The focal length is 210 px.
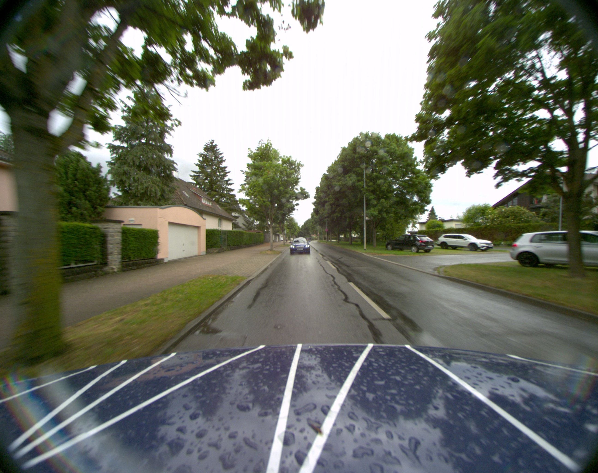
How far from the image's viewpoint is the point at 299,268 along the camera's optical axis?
10.5 metres

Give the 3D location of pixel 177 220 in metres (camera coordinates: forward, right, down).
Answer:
(13.31, -7.81, -1.16)

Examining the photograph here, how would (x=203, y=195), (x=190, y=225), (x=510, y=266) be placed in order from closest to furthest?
(x=510, y=266) < (x=190, y=225) < (x=203, y=195)

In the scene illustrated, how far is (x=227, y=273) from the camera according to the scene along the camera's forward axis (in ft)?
30.2

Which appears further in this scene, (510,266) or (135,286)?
(510,266)

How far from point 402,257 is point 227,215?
3008cm

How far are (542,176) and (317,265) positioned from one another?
910cm

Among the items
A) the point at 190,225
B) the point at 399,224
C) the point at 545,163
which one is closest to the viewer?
the point at 545,163

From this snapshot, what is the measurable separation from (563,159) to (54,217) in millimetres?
18538

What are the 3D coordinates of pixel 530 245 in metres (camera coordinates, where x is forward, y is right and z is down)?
(8.63, 9.44, 0.27)

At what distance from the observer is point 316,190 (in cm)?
3318

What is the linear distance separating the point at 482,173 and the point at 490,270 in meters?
3.90

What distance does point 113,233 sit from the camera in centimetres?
819

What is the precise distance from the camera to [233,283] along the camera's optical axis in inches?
279

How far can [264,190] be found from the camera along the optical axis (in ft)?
67.6

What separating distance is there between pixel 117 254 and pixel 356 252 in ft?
50.6

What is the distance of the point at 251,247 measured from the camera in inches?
1145

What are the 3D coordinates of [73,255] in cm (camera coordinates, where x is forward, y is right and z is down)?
(692, -746, 55)

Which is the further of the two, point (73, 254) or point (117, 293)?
point (73, 254)

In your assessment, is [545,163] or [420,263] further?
[420,263]

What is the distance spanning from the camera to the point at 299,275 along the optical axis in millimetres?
8943

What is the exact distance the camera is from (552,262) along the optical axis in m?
7.98

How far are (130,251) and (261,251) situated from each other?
13.2m
